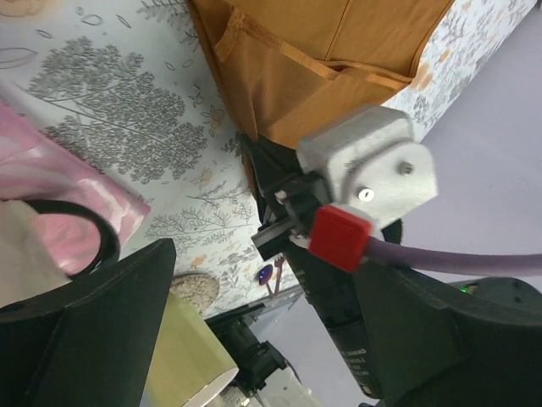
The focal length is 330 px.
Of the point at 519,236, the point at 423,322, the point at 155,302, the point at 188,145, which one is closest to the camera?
the point at 423,322

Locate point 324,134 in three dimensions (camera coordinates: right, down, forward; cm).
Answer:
(2.4, -2.9, 13.4)

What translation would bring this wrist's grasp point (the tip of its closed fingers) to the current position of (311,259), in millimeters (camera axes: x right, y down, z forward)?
(29, 14, 50)

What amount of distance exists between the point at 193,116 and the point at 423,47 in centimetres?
29.9

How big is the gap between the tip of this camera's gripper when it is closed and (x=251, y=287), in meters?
0.45

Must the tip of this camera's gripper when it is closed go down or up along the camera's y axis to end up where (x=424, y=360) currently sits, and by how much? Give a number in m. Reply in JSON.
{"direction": "down", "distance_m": 0.020}

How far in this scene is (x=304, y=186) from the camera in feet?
0.41

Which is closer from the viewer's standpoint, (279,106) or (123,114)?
(123,114)

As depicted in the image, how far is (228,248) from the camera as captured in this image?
16.43 inches

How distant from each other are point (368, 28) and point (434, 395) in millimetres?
308

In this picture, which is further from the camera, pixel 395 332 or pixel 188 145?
pixel 188 145

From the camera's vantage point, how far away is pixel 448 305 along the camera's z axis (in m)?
0.08

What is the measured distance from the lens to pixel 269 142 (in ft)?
0.83

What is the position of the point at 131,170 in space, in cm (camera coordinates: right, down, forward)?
(-9.3, -2.6, 23.2)

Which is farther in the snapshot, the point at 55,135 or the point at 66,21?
the point at 55,135

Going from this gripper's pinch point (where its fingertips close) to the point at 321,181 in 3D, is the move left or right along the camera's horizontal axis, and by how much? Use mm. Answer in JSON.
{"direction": "right", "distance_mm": 22}

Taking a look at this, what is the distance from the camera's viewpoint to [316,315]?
85.4 centimetres

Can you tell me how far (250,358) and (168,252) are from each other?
1.661 ft

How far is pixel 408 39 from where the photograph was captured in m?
0.36

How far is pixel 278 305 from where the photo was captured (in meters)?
0.80

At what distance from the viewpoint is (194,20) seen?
0.19 meters

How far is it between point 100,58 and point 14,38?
1.42 inches

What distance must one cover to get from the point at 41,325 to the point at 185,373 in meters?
0.27

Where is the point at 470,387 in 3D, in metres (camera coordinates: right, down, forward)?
(0.041, 0.036, 0.065)

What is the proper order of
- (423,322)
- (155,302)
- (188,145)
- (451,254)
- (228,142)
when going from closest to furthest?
1. (423,322)
2. (451,254)
3. (155,302)
4. (188,145)
5. (228,142)

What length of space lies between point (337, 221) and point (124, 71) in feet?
0.48

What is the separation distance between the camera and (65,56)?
0.519 ft
